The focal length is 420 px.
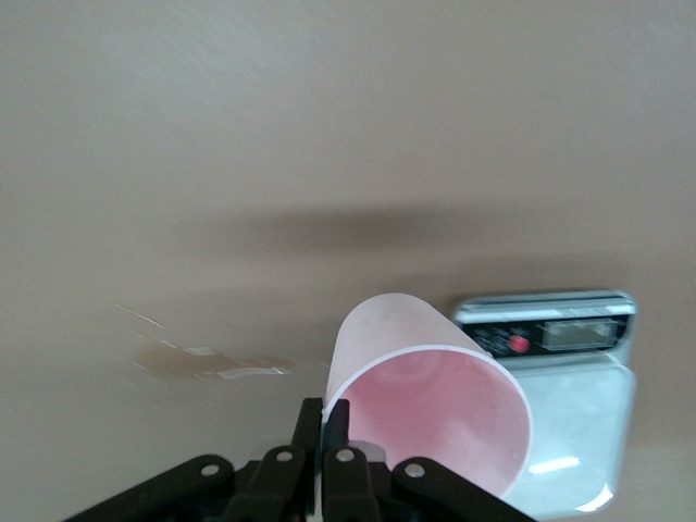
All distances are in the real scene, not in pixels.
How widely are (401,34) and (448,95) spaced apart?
0.159 ft

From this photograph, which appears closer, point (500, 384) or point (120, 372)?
point (500, 384)

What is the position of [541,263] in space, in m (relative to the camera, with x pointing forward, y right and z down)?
(0.326, 0.147, -0.002)

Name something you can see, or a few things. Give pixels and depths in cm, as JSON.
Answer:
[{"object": "pink cup", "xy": [430, 408], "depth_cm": 21.4}]

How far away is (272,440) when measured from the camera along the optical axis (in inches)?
13.61

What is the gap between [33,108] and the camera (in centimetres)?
25.0

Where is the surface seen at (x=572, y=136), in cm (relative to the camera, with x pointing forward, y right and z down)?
(29.8, 15.7, -9.2)

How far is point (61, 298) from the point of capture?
0.287 metres

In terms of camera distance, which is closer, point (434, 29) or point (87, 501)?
point (434, 29)

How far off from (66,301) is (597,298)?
0.384m

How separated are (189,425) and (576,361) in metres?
0.306

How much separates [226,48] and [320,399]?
214mm

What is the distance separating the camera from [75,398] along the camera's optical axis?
312 mm

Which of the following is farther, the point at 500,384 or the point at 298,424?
the point at 500,384

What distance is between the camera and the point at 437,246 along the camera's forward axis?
12.22 inches

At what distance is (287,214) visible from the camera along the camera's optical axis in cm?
28.9

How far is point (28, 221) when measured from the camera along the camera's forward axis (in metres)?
0.269

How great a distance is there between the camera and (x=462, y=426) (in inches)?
7.55
